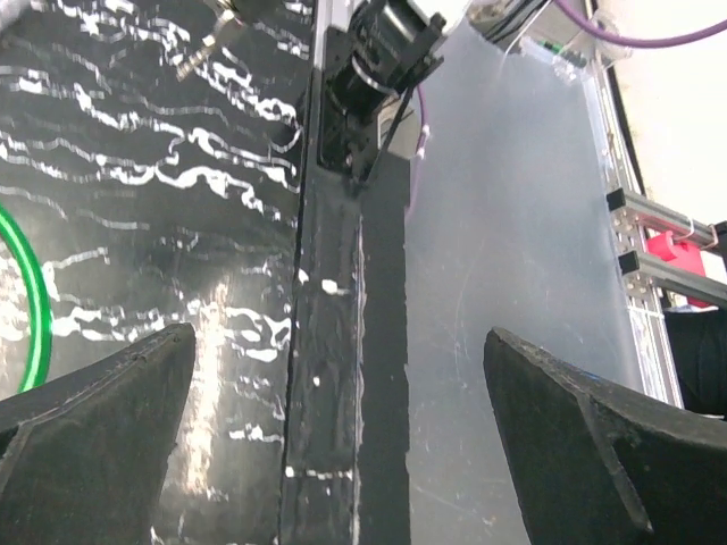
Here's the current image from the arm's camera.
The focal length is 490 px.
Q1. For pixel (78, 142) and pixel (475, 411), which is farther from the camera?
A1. Pixel (475, 411)

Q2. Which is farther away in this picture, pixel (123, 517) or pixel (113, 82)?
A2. Pixel (113, 82)

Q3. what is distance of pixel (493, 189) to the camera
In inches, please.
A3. 25.4 inches

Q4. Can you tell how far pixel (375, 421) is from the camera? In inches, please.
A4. 17.4 inches

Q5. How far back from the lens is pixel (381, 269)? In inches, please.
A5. 19.9 inches

